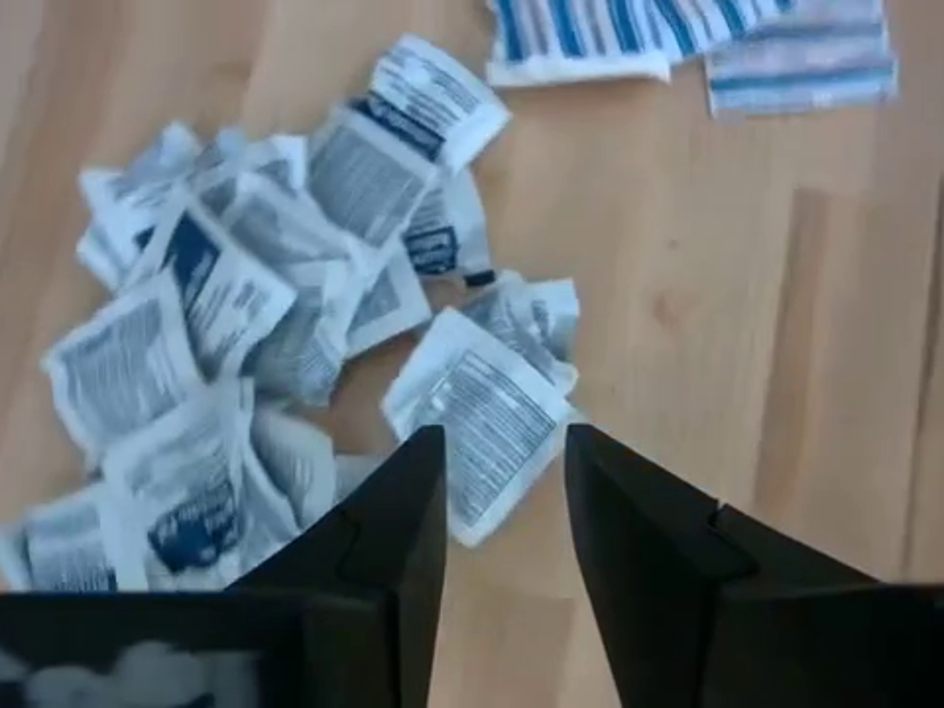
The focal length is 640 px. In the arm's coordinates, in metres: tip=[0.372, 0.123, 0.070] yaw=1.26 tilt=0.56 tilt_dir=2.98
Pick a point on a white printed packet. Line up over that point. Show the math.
White printed packet: at (469, 386)
Where the gripper would land: (522, 469)
Gap right in the picture ≈ -0.013 m
Gap up in the picture ≈ 0.022 m
Picture right, in the arm's axes = (cos(yaw), sin(yaw)) = (cos(1.26), sin(1.26)) = (0.306, 0.952)
Picture up, in the arm's axes = (-sin(yaw), cos(yaw)) = (-0.952, 0.306)
Move = gap right × picture right + gap up × picture up = -0.013 × (0.306, 0.952) + 0.022 × (-0.952, 0.306) = (-0.025, -0.006) m
Target = tip + move = (0.372, 0.123) + (-0.025, -0.006) = (0.347, 0.117) m
Distance to move = √((-0.025)² + (-0.006)²) = 0.026 m
Lined up to begin with (within 0.02 m)? 0.026 ≥ 0.02, so no
